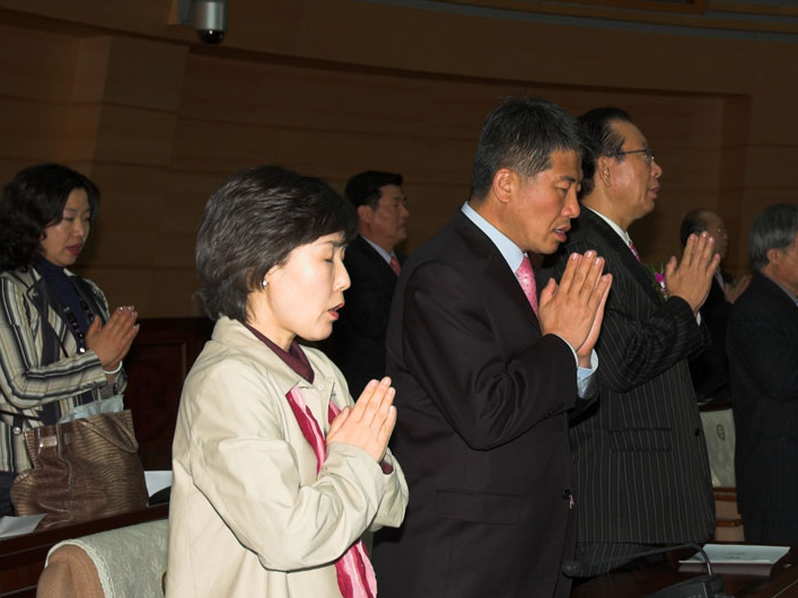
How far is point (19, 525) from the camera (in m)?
2.783
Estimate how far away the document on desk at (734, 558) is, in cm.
262.5
